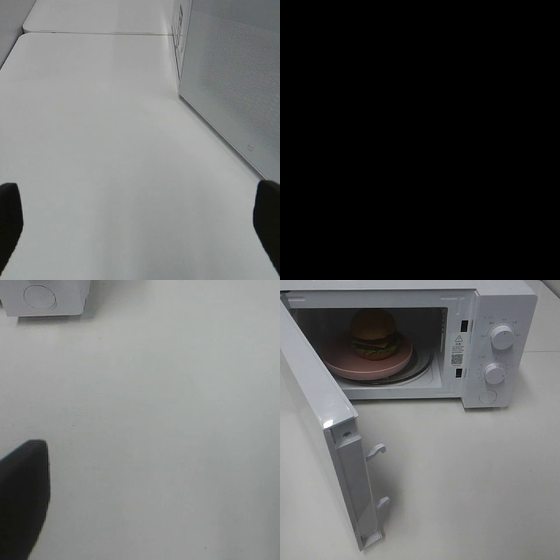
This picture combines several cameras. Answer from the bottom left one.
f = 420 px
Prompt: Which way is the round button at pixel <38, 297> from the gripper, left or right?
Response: left

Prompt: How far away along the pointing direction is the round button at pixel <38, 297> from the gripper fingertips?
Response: approx. 0.392m

